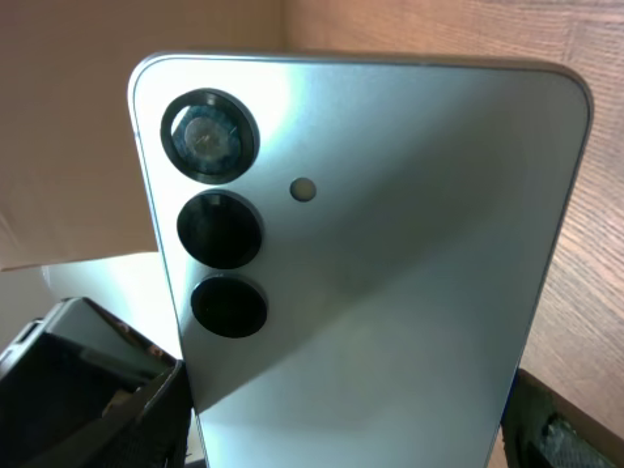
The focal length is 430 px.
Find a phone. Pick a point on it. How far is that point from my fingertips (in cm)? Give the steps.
Where the fingertips would meet: at (348, 389), depth ~ 9.5 cm
Phone: at (360, 178), depth ~ 6.8 cm
Forward = object depth - fingertip depth = 6.8 - 9.5 = -2.7 cm
Right of the fingertips ~ 0.2 cm
Down from the fingertips ~ -4.4 cm
Distance = sqrt(forward**2 + right**2 + down**2) = sqrt((-2.7)**2 + 0.2**2 + (-4.4)**2) = 5.2 cm
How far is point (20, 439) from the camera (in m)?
0.165
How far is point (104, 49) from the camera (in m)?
0.602
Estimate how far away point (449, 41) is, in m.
0.251
